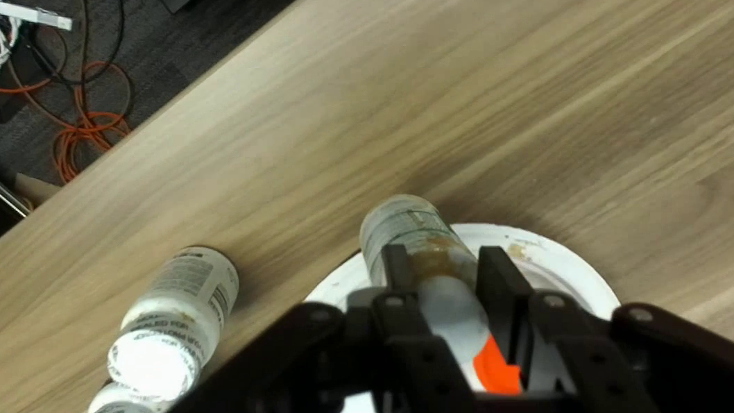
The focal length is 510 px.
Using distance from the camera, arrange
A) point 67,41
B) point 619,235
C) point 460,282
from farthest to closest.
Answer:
1. point 67,41
2. point 619,235
3. point 460,282

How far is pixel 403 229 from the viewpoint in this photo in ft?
0.655

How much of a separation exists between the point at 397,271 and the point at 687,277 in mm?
250

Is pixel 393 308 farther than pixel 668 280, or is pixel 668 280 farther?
pixel 668 280

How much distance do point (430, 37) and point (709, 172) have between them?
0.175 metres

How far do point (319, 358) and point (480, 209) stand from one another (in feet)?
0.654

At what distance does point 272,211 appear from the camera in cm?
29.2

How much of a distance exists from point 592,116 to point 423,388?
233mm

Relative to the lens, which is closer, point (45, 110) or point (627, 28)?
point (627, 28)

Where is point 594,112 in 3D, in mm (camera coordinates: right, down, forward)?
(122, -50, 277)

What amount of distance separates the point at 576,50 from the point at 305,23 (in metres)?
0.139

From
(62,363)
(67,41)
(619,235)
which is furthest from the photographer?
(67,41)

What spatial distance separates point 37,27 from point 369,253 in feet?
4.575

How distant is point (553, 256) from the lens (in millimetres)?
284

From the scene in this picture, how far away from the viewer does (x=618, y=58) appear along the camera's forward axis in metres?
0.267

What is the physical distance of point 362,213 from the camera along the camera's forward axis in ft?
0.962

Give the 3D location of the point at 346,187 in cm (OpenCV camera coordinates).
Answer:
(-1.2, -1.1, 28.7)

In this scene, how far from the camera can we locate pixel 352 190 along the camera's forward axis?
28.8 cm

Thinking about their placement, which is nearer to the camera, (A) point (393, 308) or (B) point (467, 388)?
(B) point (467, 388)

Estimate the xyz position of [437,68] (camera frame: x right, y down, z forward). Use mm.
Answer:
(36, -72, 266)

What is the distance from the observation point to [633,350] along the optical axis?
4.63 inches

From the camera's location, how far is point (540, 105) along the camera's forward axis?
27.4 cm

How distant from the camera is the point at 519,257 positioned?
0.928 ft
